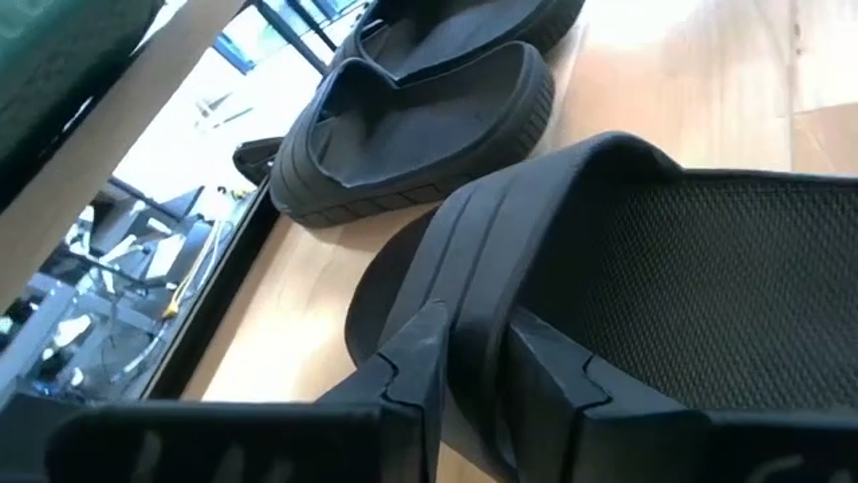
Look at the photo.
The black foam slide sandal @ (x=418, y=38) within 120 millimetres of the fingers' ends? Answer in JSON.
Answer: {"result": false}
